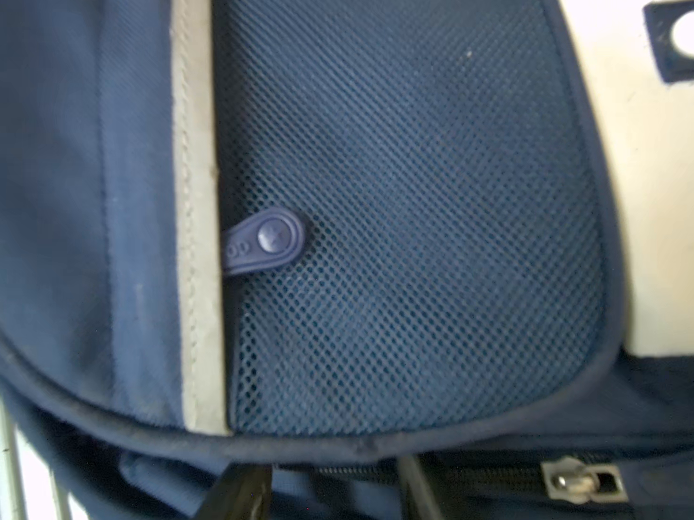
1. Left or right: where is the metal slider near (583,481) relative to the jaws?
right
